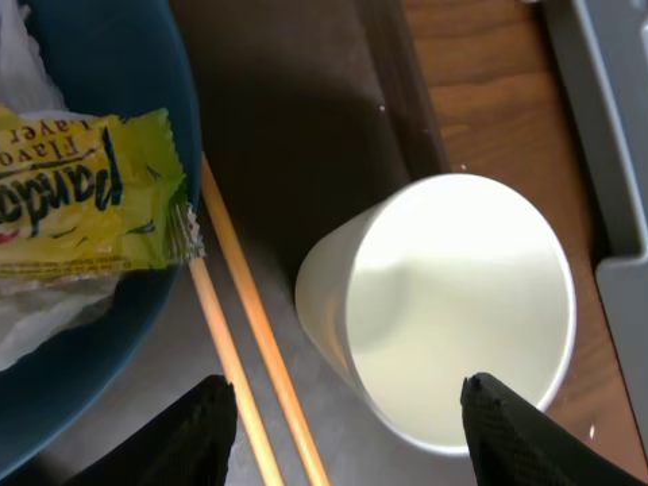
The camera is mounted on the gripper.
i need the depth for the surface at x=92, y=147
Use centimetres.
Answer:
Relative to the camera, the surface at x=92, y=147 sits at a depth of 12.0 cm.
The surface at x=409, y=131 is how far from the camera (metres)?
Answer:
Along the camera's viewing axis, the surface at x=409, y=131 is 0.210 m out.
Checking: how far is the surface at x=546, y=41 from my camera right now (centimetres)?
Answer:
Seen from the camera, the surface at x=546, y=41 lies at a depth of 24.2 cm.
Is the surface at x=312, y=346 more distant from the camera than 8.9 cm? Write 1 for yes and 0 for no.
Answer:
1
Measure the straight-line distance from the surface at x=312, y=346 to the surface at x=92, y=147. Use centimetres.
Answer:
A straight line from the surface at x=312, y=346 to the surface at x=92, y=147 would be 11.4 cm long.
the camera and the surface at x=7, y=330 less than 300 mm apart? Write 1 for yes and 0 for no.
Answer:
1
